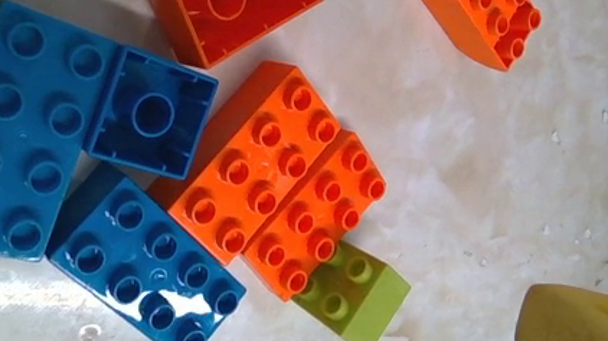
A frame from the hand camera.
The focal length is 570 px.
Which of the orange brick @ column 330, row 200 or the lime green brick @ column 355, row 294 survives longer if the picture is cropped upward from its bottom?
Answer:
The orange brick
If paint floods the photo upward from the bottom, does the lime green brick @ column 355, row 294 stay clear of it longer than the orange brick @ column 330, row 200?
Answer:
No
